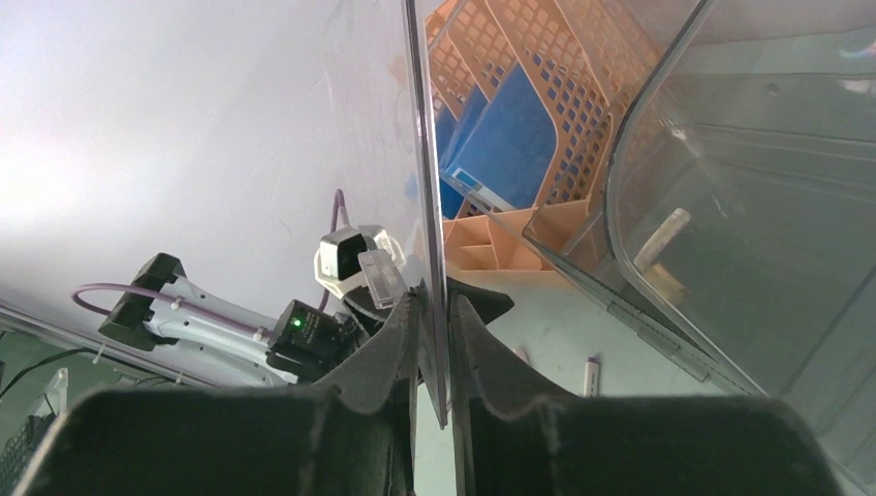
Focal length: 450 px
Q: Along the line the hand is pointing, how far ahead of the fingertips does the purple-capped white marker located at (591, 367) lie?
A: 0.111 metres
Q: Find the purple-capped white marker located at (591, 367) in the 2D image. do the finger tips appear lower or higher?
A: Higher
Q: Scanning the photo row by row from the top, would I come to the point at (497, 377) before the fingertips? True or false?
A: False
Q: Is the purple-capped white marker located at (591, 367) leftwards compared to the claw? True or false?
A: False
